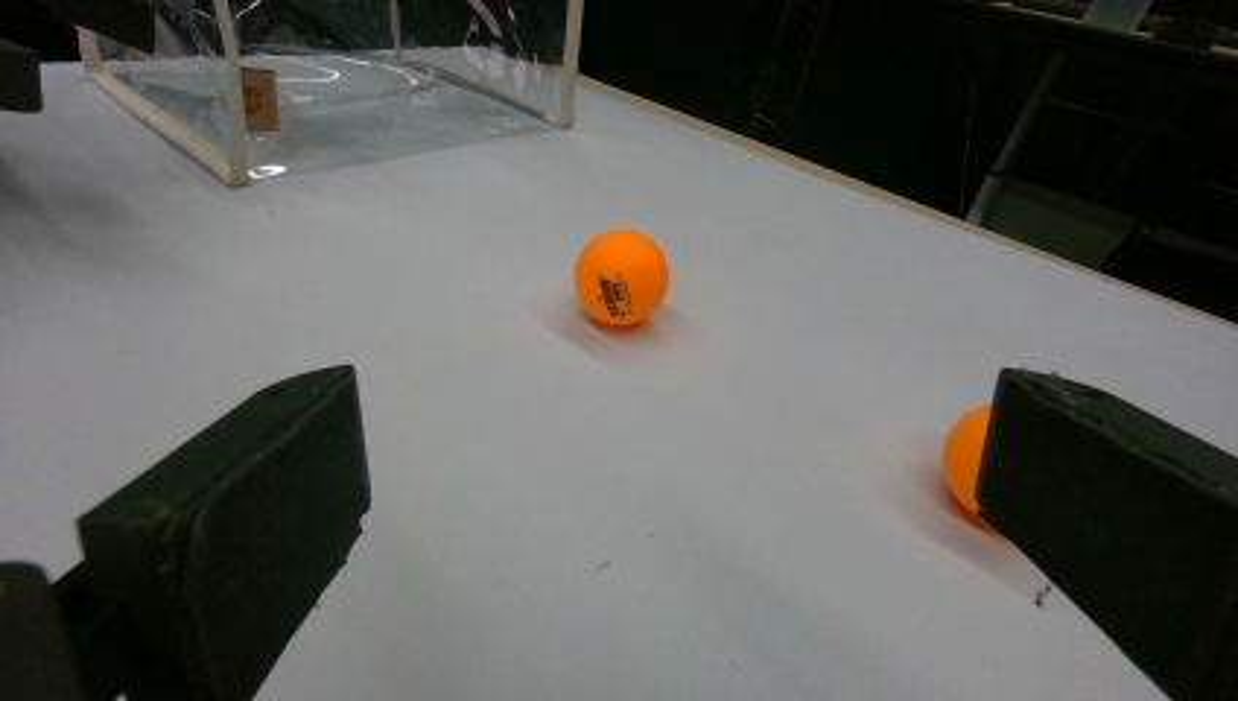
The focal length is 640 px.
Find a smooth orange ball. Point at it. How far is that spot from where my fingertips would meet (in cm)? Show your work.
Where the fingertips would meet: pixel (668, 386), depth ≈ 11.2 cm
Smooth orange ball: pixel (620, 264), depth ≈ 25.3 cm
Forward = object depth − fingertip depth = 25.3 − 11.2 = 14.1 cm
Right of the fingertips ≈ -0.8 cm
Down from the fingertips ≈ -4.0 cm
Total distance = √(forward² + right² + down²) = √(14.1² + (-0.8)² + (-4.0)²) = 14.7 cm
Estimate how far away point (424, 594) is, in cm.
16.5
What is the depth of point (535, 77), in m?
0.475
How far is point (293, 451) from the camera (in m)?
0.068
